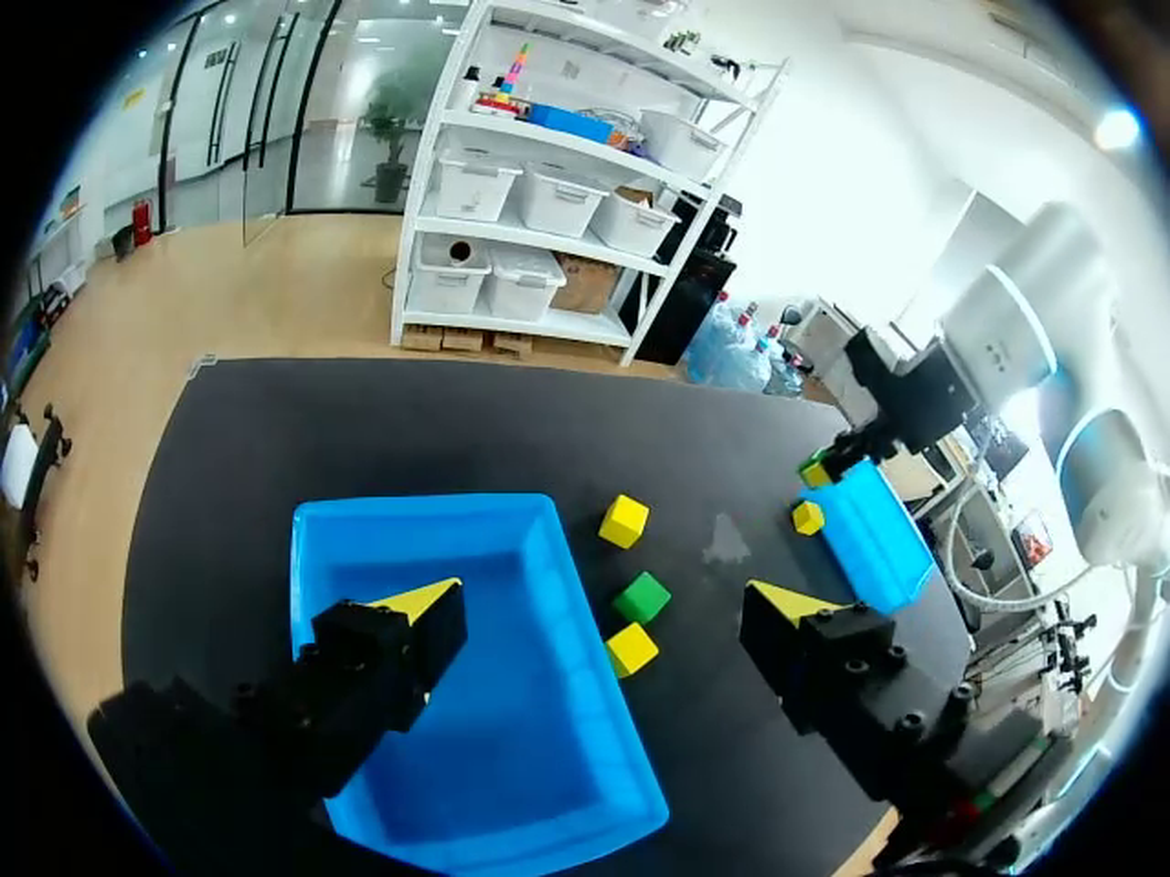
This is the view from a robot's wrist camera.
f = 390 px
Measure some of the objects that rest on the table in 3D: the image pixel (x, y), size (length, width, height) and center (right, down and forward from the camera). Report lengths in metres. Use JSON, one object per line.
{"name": "yellow cube", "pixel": [626, 519], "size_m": [0.033, 0.033, 0.029], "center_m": [0.032, 0.075, 0.332]}

